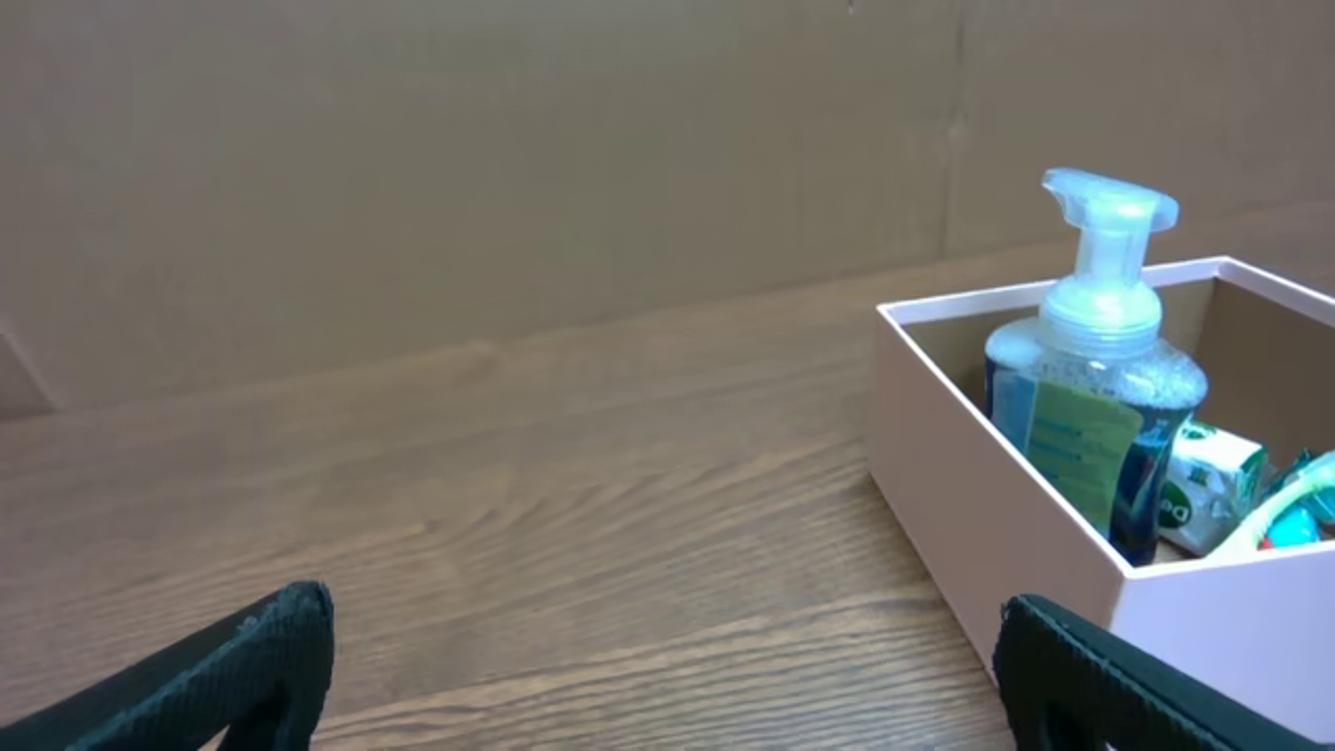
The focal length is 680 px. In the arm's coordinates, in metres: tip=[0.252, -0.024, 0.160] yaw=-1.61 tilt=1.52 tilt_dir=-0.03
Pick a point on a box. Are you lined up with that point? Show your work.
Box: pixel (1231, 618)
Where the gripper would land if it went straight down: below the image
Gap right in the image ~ 0.150 m
Gap up in the image ~ 0.065 m
Image right, in the arm's axes = (cos(yaw), sin(yaw)) = (cos(-1.61), sin(-1.61)) = (-0.039, -0.999)
Image up, in the arm's axes = (-sin(yaw), cos(yaw)) = (0.999, -0.039)
Move = gap right * image right + gap up * image up = 0.150 * (-0.039, -0.999) + 0.065 * (0.999, -0.039) = (0.059, -0.152) m
Goal = tip + move = (0.252, -0.024) + (0.059, -0.152) = (0.311, -0.176) m
Length of the move = sqrt(0.059**2 + (-0.152)**2) = 0.163 m
Lined up (within 0.02 m)? 0.163 >= 0.02, so no
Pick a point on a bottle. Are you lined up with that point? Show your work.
Bottle: pixel (1096, 389)
Where the gripper would land if it went straight down: below the image
Gap right in the image ~ 0.161 m
Gap up in the image ~ 0.162 m
Image right, in the arm's axes = (cos(yaw), sin(yaw)) = (cos(-1.61), sin(-1.61)) = (-0.039, -0.999)
Image up, in the arm's axes = (-sin(yaw), cos(yaw)) = (0.999, -0.039)
Move = gap right * image right + gap up * image up = 0.161 * (-0.039, -0.999) + 0.162 * (0.999, -0.039) = (0.156, -0.167) m
Goal = tip + move = (0.252, -0.024) + (0.156, -0.167) = (0.408, -0.191) m
Length of the move = sqrt(0.156**2 + (-0.167)**2) = 0.229 m
Lined up (within 0.02 m)? 0.229 >= 0.02, so no
